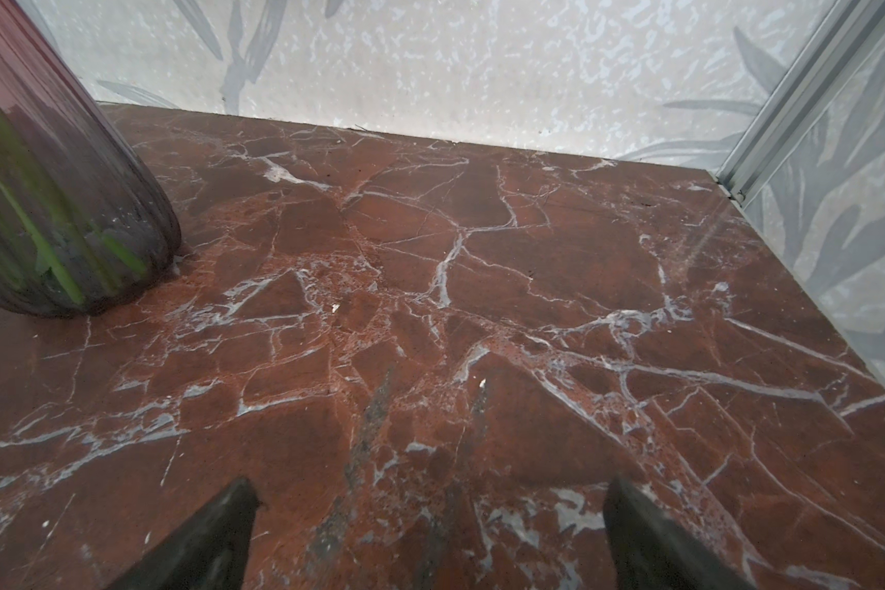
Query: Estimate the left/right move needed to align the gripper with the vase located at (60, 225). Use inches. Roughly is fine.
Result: left 8 in
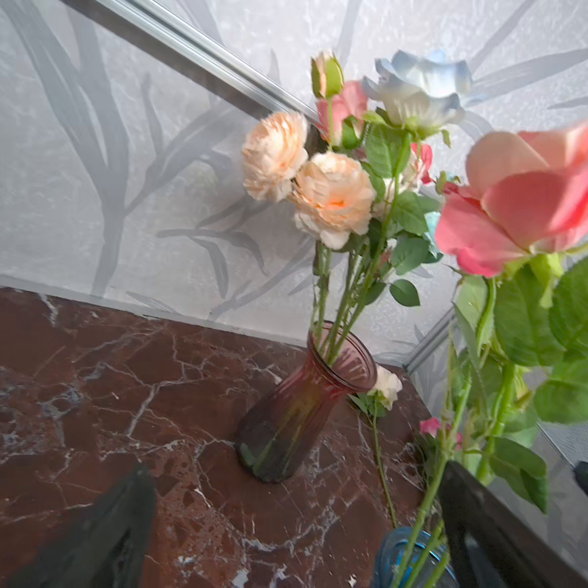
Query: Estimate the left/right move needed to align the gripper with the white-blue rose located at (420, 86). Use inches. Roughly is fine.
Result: right 4 in
